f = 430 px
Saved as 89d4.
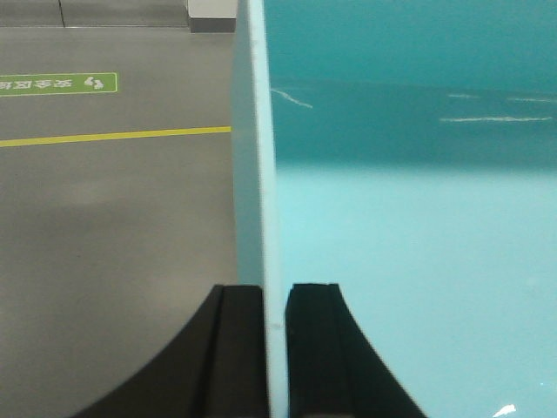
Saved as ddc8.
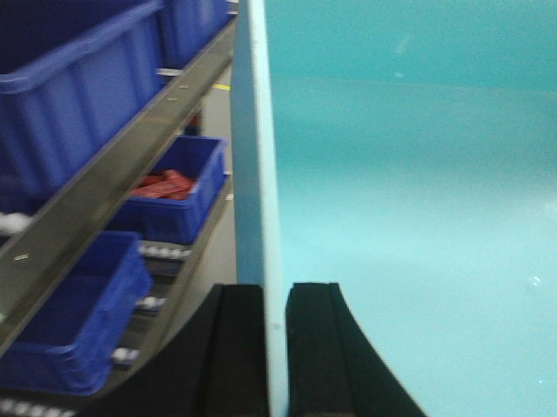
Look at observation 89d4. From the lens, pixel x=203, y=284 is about 1.53 meters away.
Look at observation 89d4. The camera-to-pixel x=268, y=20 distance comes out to 0.25 meters.
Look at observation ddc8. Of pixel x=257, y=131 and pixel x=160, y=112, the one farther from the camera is pixel x=160, y=112.
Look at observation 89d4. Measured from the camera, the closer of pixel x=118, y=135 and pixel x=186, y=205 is pixel x=186, y=205.
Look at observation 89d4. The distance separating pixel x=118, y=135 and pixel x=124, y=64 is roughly 0.79 meters.
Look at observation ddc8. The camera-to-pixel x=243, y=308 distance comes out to 0.10 meters.
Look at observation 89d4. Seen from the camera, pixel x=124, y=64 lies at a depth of 2.74 meters.
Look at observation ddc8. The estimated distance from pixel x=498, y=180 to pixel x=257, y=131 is 0.16 meters.
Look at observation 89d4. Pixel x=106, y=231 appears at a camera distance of 1.66 meters.
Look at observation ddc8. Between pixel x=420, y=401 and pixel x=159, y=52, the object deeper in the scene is pixel x=159, y=52.
